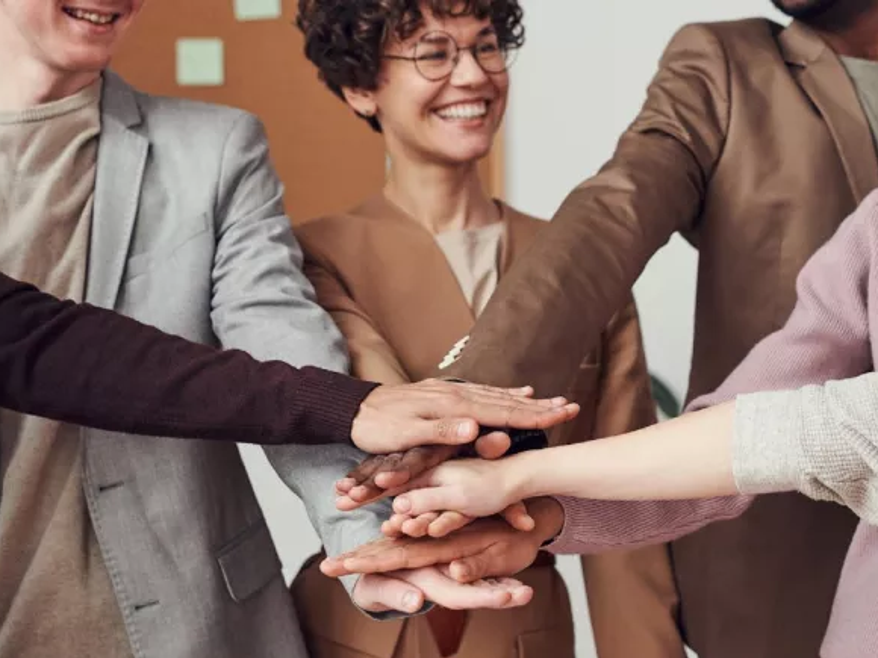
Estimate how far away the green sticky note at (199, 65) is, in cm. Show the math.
Opposite edges: (174, 62), (224, 62)
Physical span ~ 9.6 cm
Apparent span = 224 - 174 = 50 px
Focal length ~ 1520 px
Depth = focal length * physical span / apparent span = 1520 * 9.6 / 50 = 291.8 cm
